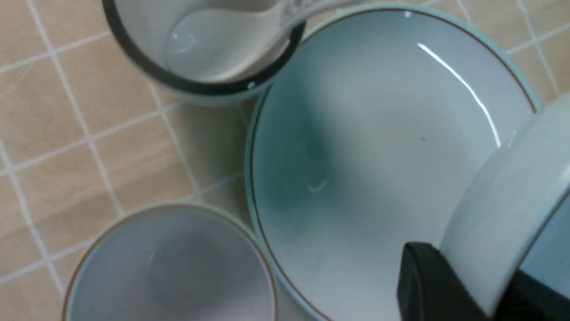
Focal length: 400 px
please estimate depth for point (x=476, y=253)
92 mm
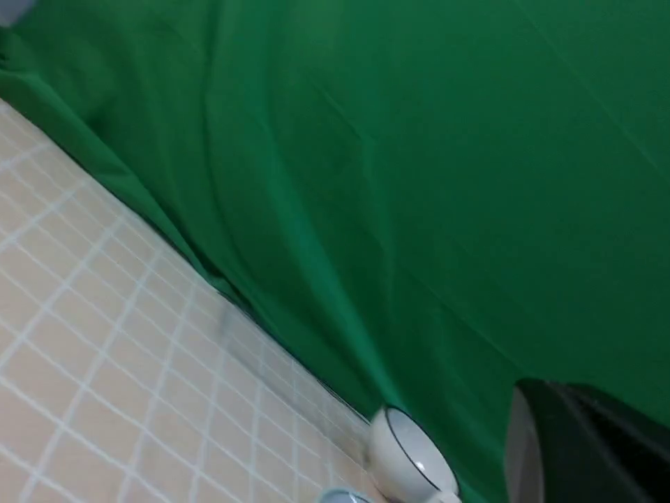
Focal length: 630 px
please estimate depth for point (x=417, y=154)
654 mm
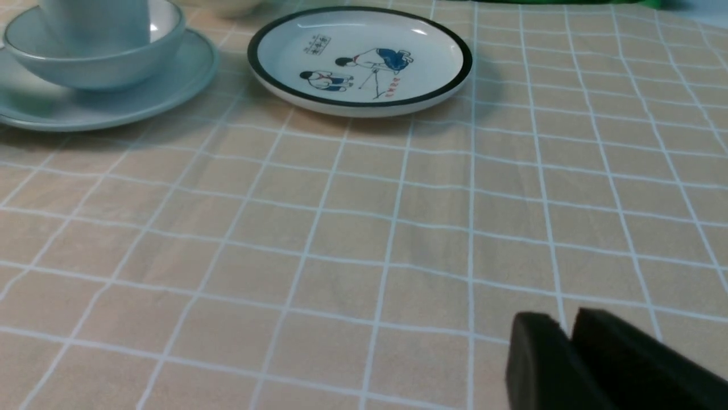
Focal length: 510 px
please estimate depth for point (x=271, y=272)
288 mm
